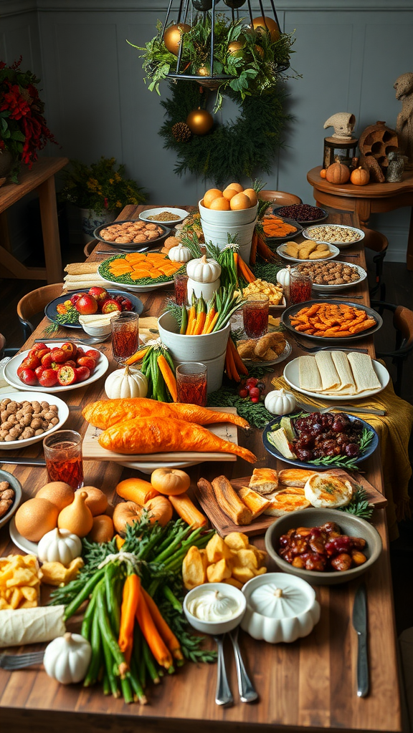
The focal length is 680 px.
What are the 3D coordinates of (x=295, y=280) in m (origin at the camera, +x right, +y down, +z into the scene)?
(0.33, -0.32, 2.55)

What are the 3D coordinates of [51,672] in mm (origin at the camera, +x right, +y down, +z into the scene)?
(-244, 485, 1080)

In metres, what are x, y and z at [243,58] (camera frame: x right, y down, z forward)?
(0.13, -1.06, 2.35)

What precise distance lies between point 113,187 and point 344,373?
3882 mm

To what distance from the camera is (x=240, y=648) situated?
45.9 inches

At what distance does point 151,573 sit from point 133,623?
0.12m

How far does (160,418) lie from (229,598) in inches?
21.3

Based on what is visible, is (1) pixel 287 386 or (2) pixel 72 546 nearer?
(2) pixel 72 546

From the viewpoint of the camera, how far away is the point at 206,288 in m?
2.07

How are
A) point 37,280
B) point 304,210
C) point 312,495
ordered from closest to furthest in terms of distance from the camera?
point 312,495 → point 304,210 → point 37,280

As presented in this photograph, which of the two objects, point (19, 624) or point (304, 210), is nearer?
point (19, 624)

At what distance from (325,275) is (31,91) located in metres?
2.53

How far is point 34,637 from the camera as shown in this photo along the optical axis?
1155mm

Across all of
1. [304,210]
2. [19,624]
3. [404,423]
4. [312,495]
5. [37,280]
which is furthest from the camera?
[37,280]

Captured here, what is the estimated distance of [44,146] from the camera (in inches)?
218

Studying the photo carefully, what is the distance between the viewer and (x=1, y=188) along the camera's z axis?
4141 millimetres

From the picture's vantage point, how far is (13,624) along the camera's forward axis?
114 cm

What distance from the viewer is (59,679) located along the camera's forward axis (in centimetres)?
108

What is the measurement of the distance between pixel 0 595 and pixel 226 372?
1005 mm

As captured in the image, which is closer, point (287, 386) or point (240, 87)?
point (287, 386)

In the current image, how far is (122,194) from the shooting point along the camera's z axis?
17.9ft

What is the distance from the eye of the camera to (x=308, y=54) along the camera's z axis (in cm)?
514

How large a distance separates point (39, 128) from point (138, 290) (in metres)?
2.09
